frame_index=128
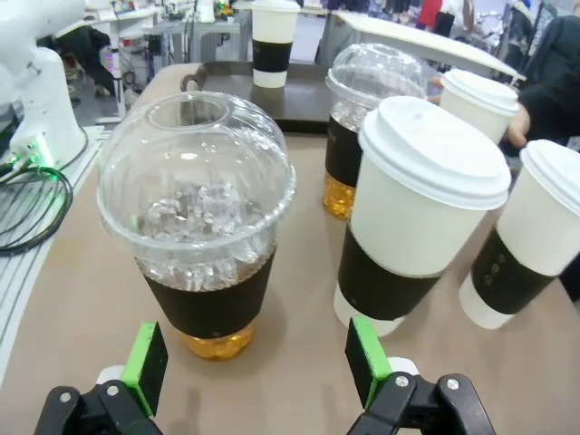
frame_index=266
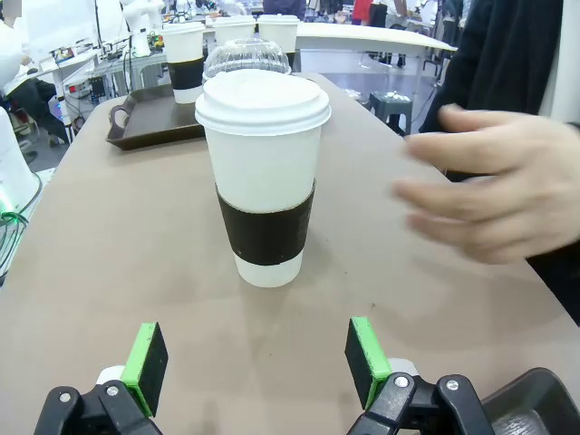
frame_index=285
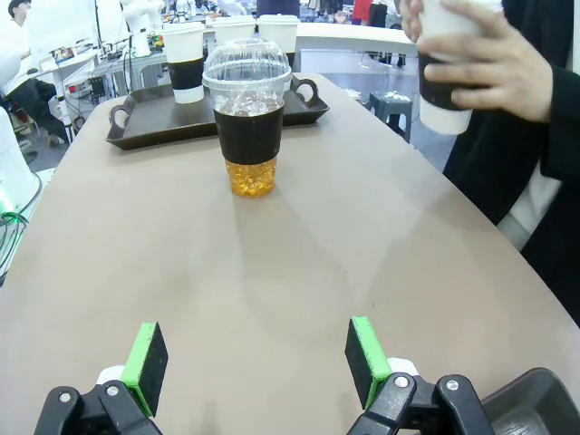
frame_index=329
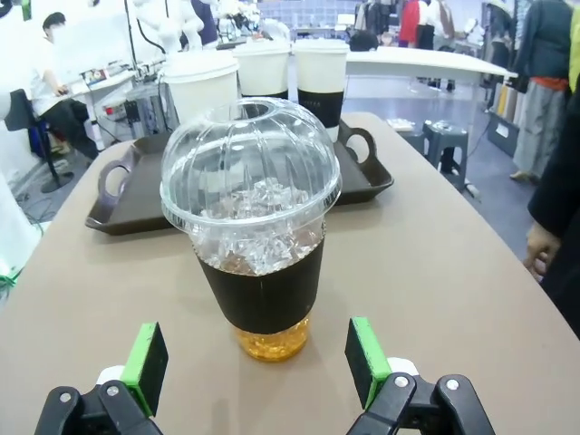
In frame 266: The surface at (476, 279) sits 29.1 cm from the camera.
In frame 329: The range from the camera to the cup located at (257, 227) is 13.0 cm.
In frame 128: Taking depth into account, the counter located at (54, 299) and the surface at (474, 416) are 31.2 cm apart.
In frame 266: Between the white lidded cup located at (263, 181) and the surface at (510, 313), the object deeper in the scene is the surface at (510, 313).
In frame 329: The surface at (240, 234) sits 13.4 cm from the camera.
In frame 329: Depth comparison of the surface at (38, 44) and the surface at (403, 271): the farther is the surface at (38, 44).
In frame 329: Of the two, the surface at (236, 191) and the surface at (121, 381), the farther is the surface at (236, 191).
